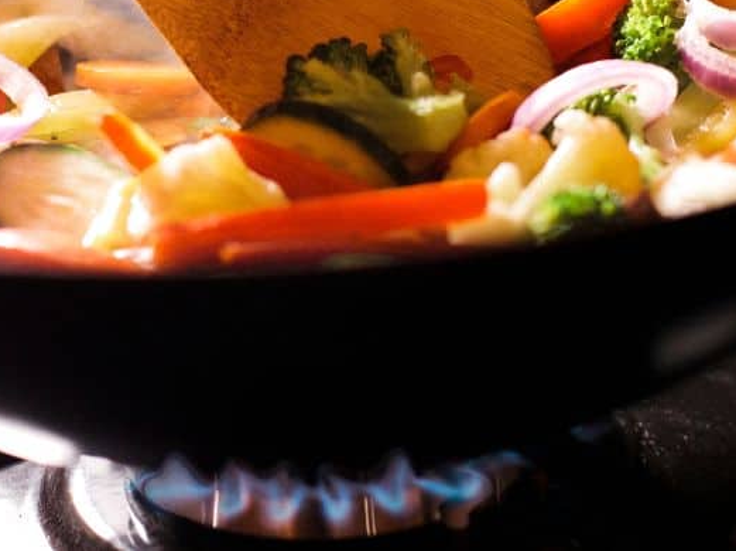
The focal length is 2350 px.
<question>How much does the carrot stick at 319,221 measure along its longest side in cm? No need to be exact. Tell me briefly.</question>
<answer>Measured end to end, the carrot stick at 319,221 is approximately 5cm.</answer>
